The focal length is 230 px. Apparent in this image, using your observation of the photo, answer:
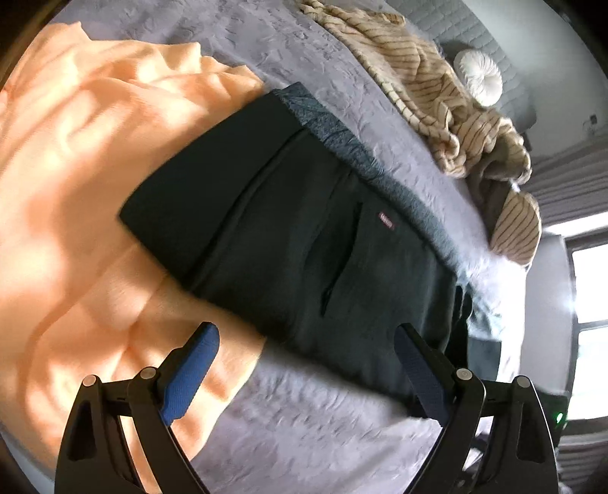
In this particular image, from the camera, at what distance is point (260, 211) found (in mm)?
127

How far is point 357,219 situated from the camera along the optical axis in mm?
177

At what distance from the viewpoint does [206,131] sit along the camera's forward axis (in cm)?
11.6

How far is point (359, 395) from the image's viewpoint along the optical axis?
0.169 metres

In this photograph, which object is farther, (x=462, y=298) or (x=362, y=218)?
(x=462, y=298)

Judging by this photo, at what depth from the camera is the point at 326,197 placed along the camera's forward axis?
16.1 cm

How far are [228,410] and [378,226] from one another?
17.9cm

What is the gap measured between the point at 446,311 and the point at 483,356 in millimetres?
150

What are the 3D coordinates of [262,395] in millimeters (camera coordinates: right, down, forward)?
(-28, 86, 129)

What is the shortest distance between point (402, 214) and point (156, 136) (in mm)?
211

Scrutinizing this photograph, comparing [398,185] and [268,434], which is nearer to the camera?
[268,434]

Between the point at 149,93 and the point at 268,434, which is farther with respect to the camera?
the point at 268,434

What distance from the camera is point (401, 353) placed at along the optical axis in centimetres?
10.0

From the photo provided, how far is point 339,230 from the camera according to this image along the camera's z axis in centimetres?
16.2

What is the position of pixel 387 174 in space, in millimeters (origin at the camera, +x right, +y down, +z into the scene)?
(77, -80, 203)

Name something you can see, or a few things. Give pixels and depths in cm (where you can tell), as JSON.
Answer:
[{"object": "orange cloth", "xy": [87, 190]}, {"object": "small pink label", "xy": [385, 220], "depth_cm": 19.9}, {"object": "lilac embossed bedspread", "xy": [323, 429], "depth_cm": 14.8}, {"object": "white round cushion", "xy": [480, 76]}, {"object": "striped beige garment", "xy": [448, 110], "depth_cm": 32.9}]

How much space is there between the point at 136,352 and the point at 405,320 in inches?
8.03

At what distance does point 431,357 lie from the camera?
0.078m
